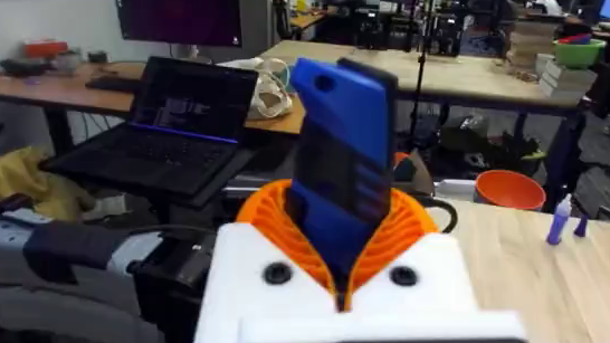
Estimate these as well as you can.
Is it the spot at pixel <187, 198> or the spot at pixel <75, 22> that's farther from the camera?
spot at pixel <75, 22>
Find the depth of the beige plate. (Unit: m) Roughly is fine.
Not in this picture
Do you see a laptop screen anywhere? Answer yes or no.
Yes
